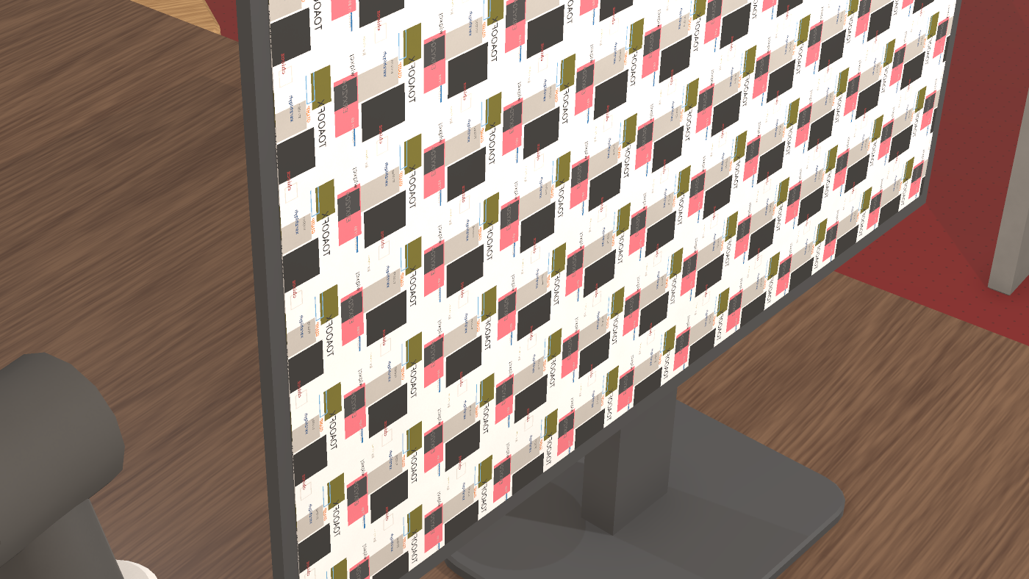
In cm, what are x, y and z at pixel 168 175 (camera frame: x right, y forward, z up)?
(-27.7, 147.0, 9.1)

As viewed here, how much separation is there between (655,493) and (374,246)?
15.56 inches

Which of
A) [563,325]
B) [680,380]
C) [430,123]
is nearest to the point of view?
[430,123]

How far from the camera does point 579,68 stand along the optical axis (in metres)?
0.869

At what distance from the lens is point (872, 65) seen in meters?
1.111

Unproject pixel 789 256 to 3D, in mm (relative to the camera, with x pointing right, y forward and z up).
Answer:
(169, 1127, 20)

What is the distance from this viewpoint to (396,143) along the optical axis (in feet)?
2.573

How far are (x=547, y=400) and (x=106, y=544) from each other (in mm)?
354

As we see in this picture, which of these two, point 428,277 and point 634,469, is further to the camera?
point 634,469

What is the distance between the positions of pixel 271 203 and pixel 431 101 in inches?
3.70

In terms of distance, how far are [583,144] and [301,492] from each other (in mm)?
219

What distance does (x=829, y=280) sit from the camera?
137.0 cm

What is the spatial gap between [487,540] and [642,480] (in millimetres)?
101

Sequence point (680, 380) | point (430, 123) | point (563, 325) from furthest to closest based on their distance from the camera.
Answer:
point (680, 380), point (563, 325), point (430, 123)

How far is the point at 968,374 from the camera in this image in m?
1.277

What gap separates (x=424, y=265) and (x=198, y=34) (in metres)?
0.906

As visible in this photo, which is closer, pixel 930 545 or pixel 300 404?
pixel 300 404

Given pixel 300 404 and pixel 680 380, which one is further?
pixel 680 380

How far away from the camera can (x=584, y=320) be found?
0.966 meters

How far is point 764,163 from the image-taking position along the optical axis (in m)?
1.054

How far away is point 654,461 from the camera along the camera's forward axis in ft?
3.667

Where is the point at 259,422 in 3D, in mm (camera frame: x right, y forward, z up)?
(-168, 1211, -88)

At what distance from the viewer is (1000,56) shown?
333.9 centimetres
